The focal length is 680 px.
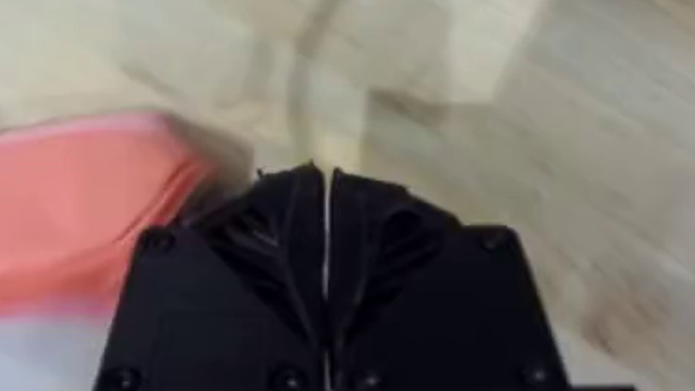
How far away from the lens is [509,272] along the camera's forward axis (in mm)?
164

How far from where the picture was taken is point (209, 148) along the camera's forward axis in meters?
0.306

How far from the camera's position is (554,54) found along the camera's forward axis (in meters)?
0.262

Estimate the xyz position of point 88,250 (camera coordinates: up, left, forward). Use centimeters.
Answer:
(-2.0, 9.5, 24.8)

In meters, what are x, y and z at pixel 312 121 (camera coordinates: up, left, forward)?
(0.032, 0.015, 0.292)

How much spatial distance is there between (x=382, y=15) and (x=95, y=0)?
12.8cm

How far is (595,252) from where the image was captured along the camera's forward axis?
0.289 metres

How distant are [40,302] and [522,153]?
0.637 ft

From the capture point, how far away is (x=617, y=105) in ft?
0.869

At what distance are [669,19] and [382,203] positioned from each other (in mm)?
142

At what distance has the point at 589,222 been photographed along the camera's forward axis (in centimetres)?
28.4

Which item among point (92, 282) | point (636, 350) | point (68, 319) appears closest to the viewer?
point (92, 282)

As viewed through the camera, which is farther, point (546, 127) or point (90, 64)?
point (90, 64)

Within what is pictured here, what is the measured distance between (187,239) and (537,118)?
0.160 m

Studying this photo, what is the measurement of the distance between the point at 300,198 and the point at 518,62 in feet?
0.401

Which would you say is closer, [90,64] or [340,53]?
[340,53]

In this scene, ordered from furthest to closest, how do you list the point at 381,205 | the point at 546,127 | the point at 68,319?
the point at 68,319
the point at 546,127
the point at 381,205

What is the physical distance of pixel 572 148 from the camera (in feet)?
0.901

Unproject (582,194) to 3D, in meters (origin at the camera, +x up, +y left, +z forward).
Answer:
(0.001, -0.095, 0.281)

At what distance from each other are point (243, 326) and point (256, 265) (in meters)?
0.023

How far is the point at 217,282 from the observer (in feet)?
0.531

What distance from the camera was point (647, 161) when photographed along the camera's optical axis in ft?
0.888

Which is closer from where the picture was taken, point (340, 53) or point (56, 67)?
point (340, 53)
